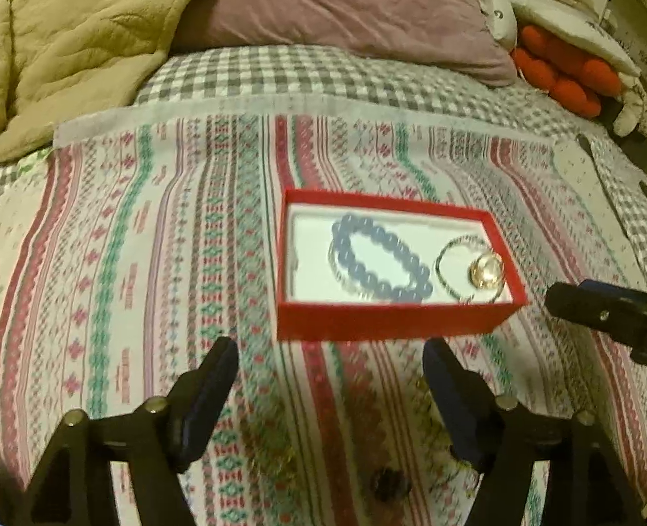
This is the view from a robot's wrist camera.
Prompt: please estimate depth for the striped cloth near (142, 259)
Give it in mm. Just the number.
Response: 219

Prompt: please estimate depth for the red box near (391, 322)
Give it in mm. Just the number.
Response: 189

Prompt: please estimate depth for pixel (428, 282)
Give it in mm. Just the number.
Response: 210

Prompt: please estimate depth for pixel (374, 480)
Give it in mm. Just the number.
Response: 159

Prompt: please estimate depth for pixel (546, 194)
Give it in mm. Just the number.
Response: 361

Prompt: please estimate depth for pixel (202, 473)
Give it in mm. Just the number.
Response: 147

